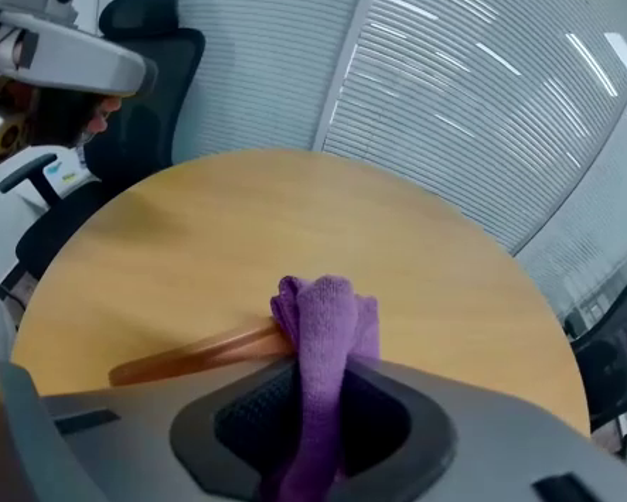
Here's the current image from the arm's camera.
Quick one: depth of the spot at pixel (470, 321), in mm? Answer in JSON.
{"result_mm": 284}
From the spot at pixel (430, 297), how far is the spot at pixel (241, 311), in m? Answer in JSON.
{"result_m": 0.27}
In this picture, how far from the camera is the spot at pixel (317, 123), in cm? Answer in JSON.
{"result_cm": 70}
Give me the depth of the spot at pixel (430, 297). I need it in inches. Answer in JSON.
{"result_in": 12}
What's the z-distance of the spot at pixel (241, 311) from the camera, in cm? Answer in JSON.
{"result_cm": 21}
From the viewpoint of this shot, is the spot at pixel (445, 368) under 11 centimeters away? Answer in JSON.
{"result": false}
